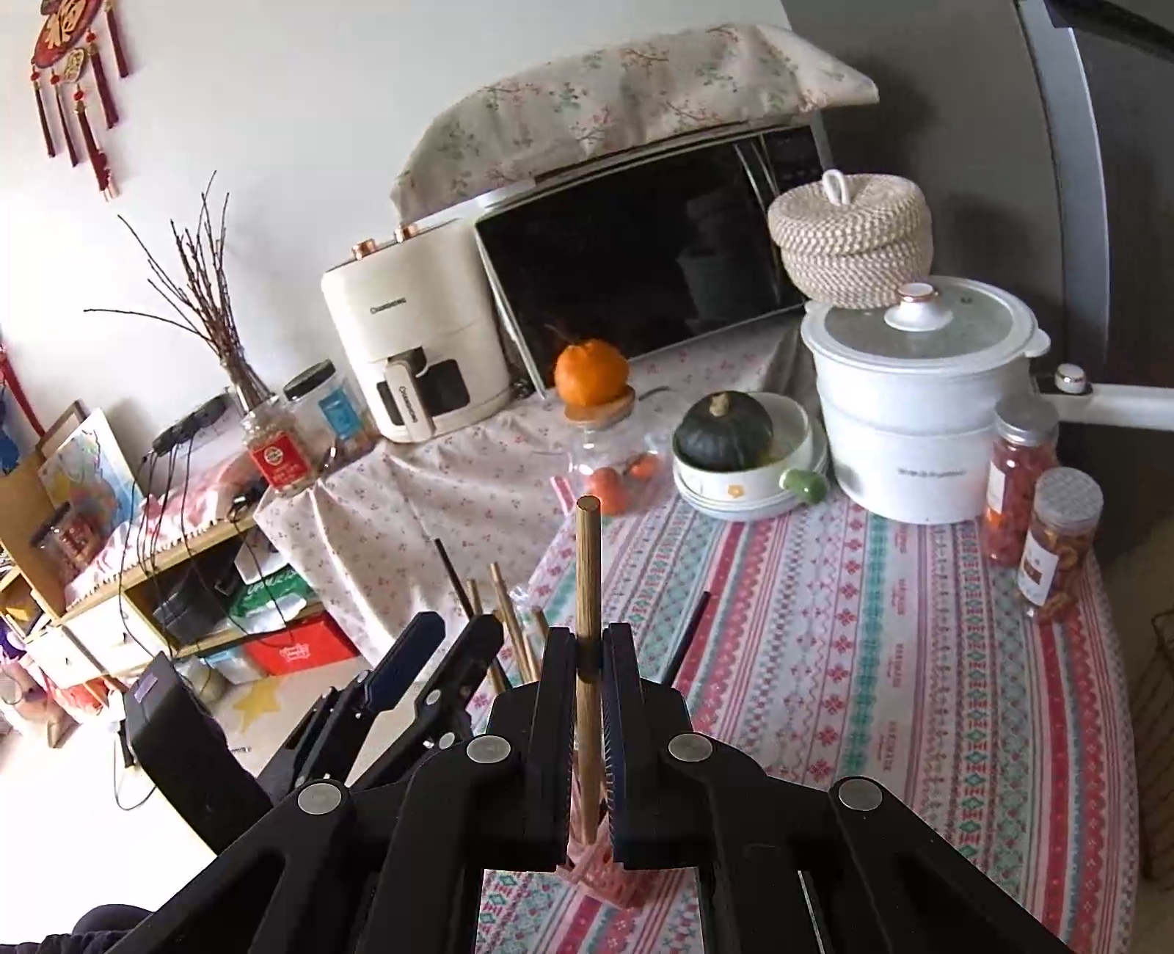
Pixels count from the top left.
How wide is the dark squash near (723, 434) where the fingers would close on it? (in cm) 10.8 cm
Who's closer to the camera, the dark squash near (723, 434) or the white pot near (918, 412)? the white pot
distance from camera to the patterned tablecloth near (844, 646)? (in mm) 401 mm
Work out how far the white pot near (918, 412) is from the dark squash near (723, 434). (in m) 0.208 m
